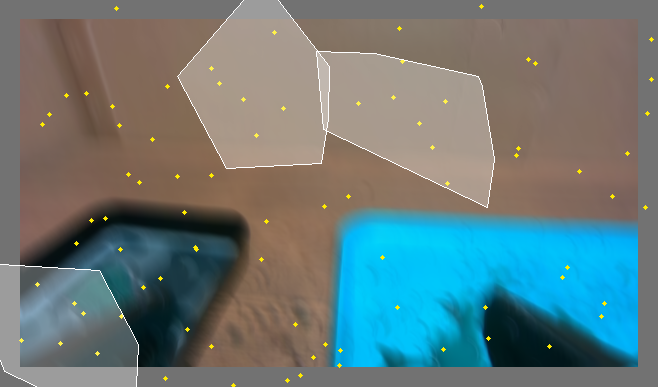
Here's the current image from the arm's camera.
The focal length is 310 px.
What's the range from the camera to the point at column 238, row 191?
481 mm.
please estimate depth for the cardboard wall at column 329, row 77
557 mm.
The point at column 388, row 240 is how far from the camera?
378 mm.
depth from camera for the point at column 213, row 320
281 mm.
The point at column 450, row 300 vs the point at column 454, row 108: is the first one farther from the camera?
No.
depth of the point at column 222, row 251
354 mm.
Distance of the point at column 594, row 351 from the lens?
60 mm.
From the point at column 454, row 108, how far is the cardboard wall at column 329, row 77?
233 mm.
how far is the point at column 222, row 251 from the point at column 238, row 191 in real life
145 mm.
